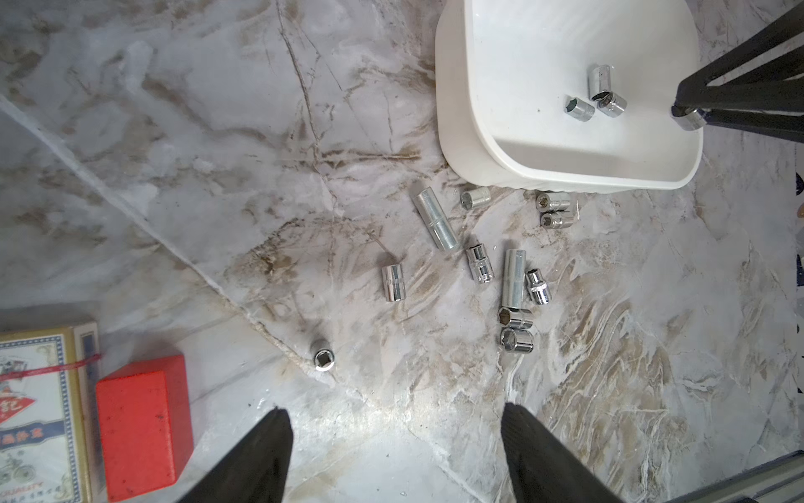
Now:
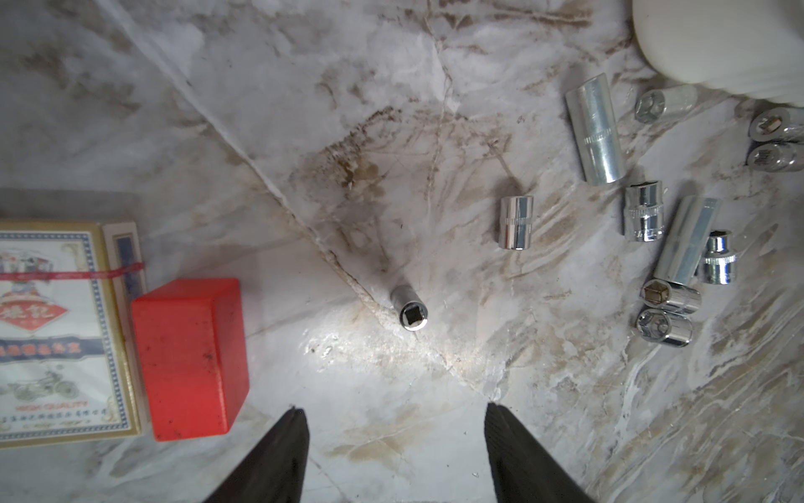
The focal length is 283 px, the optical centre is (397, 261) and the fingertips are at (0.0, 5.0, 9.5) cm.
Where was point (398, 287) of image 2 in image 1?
[315, 341]
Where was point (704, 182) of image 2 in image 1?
[518, 239]
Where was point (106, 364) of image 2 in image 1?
[65, 443]
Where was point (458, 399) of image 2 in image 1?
[376, 426]
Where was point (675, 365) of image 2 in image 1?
[539, 368]
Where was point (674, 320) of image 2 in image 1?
[518, 333]
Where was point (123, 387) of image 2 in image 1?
[78, 461]
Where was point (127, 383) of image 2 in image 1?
[82, 458]
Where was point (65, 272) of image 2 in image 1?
[37, 369]
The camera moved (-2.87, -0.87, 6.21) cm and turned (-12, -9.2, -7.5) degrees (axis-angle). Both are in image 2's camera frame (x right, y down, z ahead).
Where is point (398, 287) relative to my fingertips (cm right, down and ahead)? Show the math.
In image 1: (315, 341)
Lens distortion: small
With the camera's turn undone = (315, 341) rotated by (12, 9.2, 7.5) degrees = (359, 271)
Shift in x = 359 - 398 = -39 px
Pixels from centre = 359 - 397 = -38 px
Depth = (focal length × move right - pixels from centre × move ahead) / shift = (283 × (-2.87) - (-38) × 6.21) / (-39) = (-812.21 - (-235.98)) / (-39) = -576.23 / (-39) = 14.8 cm
Right of the camera = (x - centre x) × depth / focal length = (398 - 397) × 14.8 / 283 = 0.1 cm
Down from the camera = (y - centre y) × depth / focal length = (287 - 261) × 14.8 / 283 = 1.4 cm
From the fingertips = (right, down, depth) - fingertips = (0.1, 1.4, 14.8) - (0.0, 5.0, 9.5) = (0.1, -3.6, 5.3) cm
Between the fingers? no
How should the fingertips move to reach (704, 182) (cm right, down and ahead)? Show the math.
In image 1: (518, 239)
Lens distortion: small
With the camera's turn undone = (518, 239) rotated by (12, 9.2, 7.5) degrees = (588, 194)
Shift in x = 588 - 704 = -116 px
Pixels from centre = 588 - 397 = 191 px
Depth = (focal length × move right - pixels from centre × move ahead) / shift = (283 × (-2.87) - 191 × 6.21) / (-116) = (-812.21 - 1186.11) / (-116) = -1998.32 / (-116) = 17.2 cm
Right of the camera ≈ 18.7 cm
Down from the camera ≈ -4.6 cm
From the fingertips = (right, down, depth) - fingertips = (18.7, -4.6, 17.2) - (0.0, 5.0, 9.5) = (18.7, -9.6, 7.7) cm
Between the fingers? no
